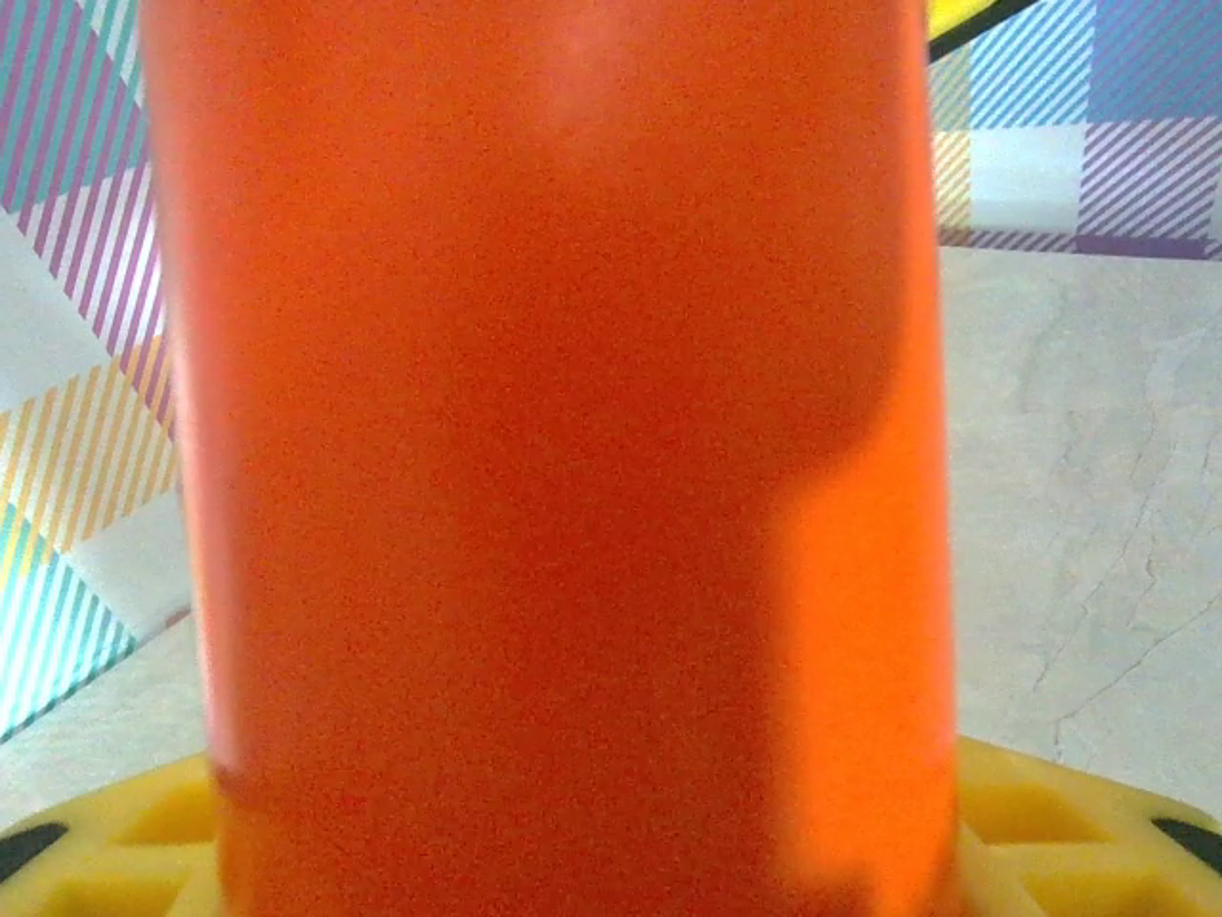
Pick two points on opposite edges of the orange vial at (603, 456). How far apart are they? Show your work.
True size ≈ 5.3 cm
Edge pixels: (183, 464), (943, 451)
Apparent size = √((943 - 183)² + (464 - 451)²) = 760 px
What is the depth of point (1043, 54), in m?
0.567
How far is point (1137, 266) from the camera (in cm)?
52.7
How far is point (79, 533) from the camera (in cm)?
45.4
